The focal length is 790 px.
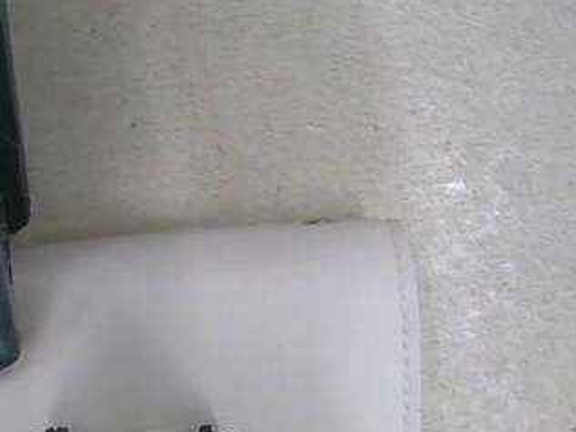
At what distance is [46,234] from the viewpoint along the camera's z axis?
171 millimetres

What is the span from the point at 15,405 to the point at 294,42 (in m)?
0.097

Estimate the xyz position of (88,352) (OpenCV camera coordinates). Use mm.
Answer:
(-39, 27, 149)

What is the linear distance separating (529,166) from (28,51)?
4.48 inches

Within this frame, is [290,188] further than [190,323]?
Yes

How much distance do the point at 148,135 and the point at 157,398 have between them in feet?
0.190

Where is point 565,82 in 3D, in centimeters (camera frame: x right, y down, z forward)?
(5.9, -2.9, 18.9)

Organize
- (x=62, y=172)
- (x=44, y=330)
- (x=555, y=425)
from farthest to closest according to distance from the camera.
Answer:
(x=555, y=425), (x=62, y=172), (x=44, y=330)

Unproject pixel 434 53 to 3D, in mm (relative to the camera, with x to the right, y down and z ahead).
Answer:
(31, -35, 183)

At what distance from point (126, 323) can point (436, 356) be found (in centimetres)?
7.6

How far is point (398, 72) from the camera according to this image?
0.182m

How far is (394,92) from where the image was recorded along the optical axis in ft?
0.599

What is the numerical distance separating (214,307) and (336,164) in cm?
4.7

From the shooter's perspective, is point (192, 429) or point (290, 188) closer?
point (192, 429)

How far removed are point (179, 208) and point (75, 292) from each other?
3.5 centimetres

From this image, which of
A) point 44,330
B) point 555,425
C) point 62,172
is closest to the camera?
point 44,330

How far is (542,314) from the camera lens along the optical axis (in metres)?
0.193

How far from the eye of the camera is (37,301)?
0.488 ft

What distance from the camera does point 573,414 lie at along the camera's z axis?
0.196m

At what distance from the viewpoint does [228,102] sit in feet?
0.578

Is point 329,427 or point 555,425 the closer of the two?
point 329,427

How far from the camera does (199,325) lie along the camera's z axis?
15.3 cm

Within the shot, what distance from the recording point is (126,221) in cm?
17.4
